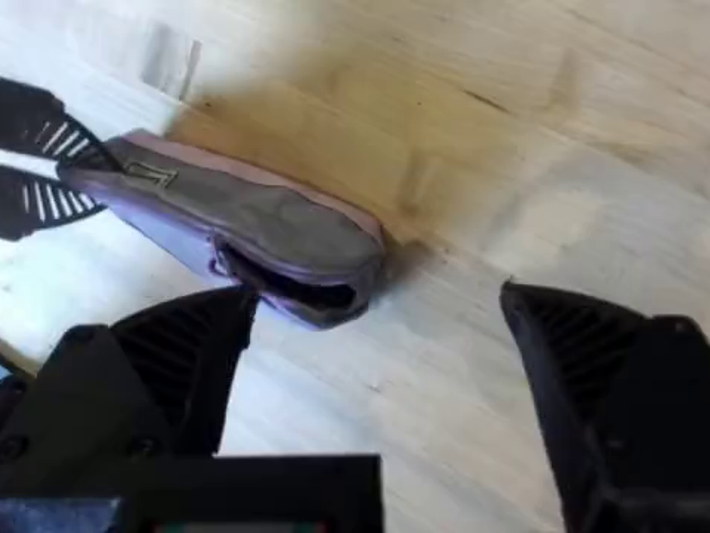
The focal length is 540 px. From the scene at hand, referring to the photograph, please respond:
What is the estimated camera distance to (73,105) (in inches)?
18.10

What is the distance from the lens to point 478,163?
0.350 metres

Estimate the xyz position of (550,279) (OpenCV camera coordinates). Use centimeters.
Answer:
(12.6, 0.8, 34.2)

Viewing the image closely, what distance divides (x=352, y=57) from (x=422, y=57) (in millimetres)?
49

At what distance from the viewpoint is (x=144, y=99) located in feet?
1.423

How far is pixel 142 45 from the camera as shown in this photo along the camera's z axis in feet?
1.406

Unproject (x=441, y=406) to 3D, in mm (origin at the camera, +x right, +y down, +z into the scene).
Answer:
(60, 98, 377)

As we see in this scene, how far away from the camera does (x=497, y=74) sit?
1.115 feet

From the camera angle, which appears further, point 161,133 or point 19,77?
point 19,77

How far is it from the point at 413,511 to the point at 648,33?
0.351m

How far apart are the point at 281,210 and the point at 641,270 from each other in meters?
0.225

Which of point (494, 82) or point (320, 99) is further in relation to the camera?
point (320, 99)

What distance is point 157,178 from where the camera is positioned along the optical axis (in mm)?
355

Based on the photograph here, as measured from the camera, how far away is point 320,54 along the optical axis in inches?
14.88

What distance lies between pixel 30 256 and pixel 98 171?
0.680ft

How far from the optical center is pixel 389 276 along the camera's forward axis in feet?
1.243

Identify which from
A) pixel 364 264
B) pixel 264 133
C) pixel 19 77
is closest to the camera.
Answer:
pixel 364 264
